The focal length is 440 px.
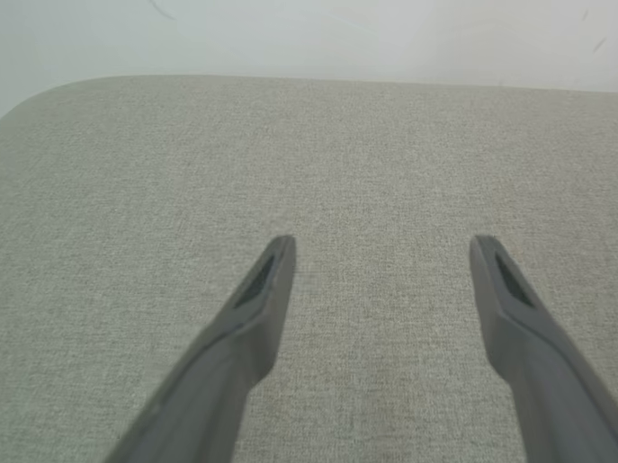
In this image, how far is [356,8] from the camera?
1.732 feet

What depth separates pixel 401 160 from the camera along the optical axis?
0.311 m

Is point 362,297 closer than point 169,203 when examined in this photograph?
Yes

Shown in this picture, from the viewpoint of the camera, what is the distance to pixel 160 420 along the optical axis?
0.220 feet

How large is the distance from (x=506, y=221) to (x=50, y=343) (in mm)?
255

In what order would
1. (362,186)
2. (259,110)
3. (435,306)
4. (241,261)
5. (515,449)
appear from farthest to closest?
1. (259,110)
2. (362,186)
3. (241,261)
4. (435,306)
5. (515,449)

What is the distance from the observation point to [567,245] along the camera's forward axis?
0.244 m

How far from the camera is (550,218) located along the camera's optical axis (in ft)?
0.850

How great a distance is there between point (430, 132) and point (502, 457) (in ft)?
0.774

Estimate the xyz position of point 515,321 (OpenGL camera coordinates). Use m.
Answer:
(0.036, -0.016, -0.074)

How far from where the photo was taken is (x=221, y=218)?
0.282m

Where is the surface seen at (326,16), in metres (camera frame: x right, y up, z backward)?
(0.020, 0.270, -0.540)

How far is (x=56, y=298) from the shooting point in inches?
10.06

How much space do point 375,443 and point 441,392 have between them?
3.7 cm

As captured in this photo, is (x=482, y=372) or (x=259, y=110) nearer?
(x=482, y=372)

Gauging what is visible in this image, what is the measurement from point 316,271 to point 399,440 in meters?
0.095

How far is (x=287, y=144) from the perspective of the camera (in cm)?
33.6

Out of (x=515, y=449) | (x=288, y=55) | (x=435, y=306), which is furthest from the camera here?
(x=288, y=55)

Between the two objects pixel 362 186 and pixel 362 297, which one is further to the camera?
pixel 362 186

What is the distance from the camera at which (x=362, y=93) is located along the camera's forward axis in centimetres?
40.7

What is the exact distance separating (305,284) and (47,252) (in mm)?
156

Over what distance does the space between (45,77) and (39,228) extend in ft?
1.482

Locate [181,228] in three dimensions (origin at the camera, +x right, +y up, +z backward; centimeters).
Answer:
(-7.6, 0.2, -28.0)
